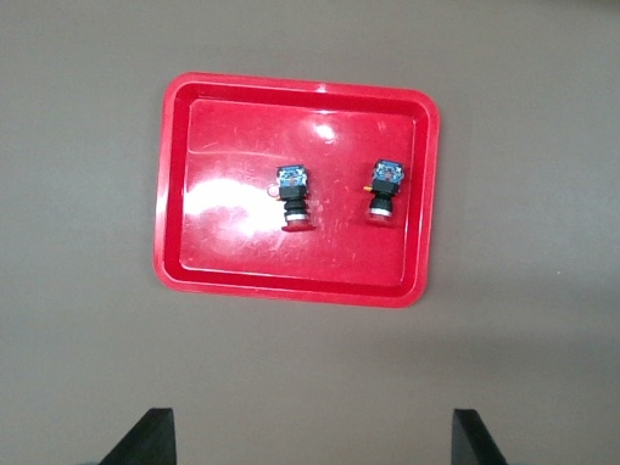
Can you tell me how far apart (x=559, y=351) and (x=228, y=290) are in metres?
0.430

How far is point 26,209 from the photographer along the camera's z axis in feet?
2.054

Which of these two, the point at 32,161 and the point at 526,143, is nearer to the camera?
the point at 526,143

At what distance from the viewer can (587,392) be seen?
0.576 m

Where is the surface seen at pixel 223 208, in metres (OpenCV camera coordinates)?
(-0.108, -0.029, 0.609)

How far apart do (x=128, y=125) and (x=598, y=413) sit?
2.329 ft

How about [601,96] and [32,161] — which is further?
[32,161]

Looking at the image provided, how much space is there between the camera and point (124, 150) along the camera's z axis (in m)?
0.620

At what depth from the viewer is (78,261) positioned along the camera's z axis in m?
0.621

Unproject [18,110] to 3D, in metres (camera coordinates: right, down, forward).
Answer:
(-0.366, -0.154, 0.629)

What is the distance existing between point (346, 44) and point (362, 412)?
469 mm

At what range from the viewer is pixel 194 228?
611 mm

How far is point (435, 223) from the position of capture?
594 millimetres

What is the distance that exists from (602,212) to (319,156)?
37.0 centimetres

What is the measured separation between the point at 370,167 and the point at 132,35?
0.343 meters

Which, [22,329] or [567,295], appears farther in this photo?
[22,329]

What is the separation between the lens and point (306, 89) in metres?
0.577

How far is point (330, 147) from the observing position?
1.977 ft

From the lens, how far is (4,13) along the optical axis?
63.3 centimetres

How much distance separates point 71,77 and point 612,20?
69.0 cm

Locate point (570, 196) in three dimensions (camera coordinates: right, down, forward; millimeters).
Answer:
(334, -47, 584)
